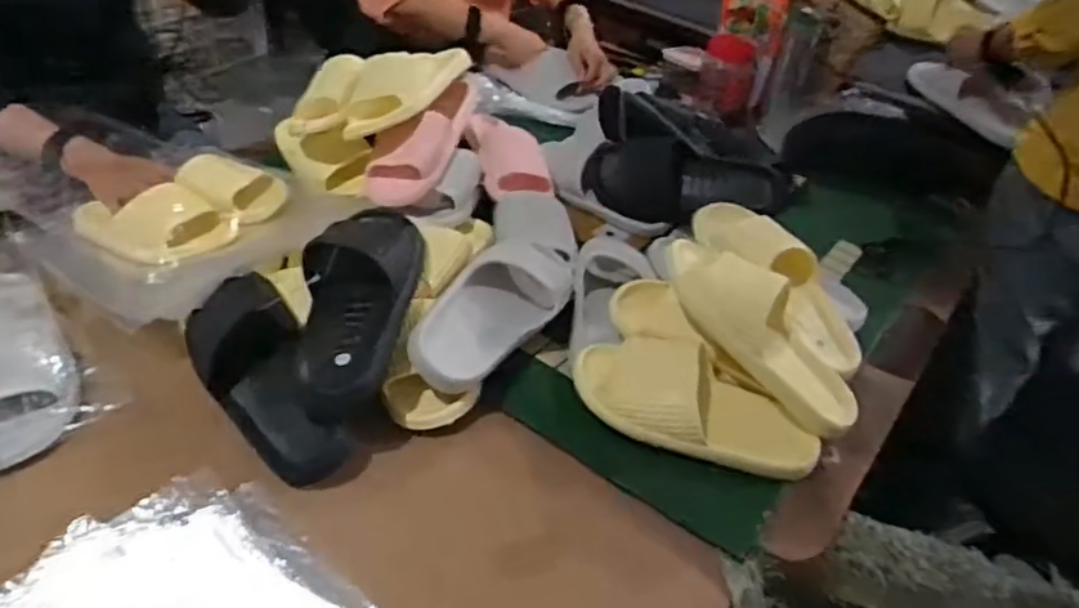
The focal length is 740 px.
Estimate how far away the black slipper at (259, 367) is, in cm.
73.7
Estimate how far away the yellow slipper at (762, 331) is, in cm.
78.5
